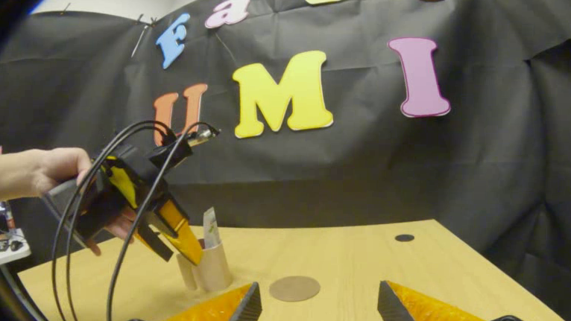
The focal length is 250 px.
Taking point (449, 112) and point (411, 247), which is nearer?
point (411, 247)

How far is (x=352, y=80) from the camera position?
73.5 centimetres

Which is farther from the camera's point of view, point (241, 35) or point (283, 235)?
point (241, 35)

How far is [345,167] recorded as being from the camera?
730 millimetres

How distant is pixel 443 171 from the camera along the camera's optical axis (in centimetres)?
61.4

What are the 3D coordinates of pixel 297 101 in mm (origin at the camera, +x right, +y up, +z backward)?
(38, 233, -811)

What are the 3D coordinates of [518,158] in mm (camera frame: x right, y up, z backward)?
(704, 33, -469)

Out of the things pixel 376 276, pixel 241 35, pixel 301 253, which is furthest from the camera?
pixel 241 35

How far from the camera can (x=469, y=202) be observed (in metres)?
0.56

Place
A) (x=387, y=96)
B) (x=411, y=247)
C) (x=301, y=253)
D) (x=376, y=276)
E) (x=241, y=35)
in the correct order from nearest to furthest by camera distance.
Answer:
1. (x=376, y=276)
2. (x=411, y=247)
3. (x=301, y=253)
4. (x=387, y=96)
5. (x=241, y=35)

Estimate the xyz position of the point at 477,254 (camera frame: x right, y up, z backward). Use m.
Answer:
(0.400, -0.220, -0.344)

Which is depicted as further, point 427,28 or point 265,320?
point 427,28

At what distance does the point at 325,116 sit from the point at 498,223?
0.70 metres

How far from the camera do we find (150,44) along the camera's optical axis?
3.911 ft

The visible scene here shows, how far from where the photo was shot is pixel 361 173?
2.347 ft

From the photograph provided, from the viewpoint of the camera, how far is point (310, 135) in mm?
782

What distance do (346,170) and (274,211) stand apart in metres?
0.29

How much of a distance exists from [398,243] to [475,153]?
404mm

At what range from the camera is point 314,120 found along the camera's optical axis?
0.78m

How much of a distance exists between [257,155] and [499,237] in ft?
2.92

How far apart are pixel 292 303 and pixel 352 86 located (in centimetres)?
71.5

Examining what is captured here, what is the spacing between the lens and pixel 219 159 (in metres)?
0.89

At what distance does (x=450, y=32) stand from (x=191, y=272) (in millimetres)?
1083
